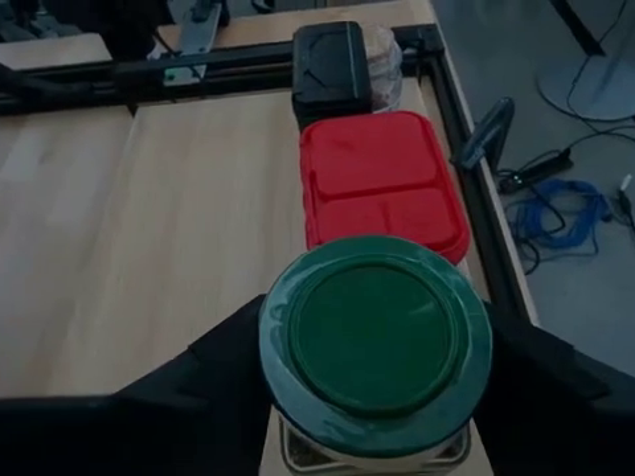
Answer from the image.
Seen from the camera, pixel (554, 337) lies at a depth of 8 cm.
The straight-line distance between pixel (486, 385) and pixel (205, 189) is 21 cm.
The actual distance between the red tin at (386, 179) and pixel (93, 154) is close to 48 cm.
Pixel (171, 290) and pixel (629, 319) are 125 cm apart.
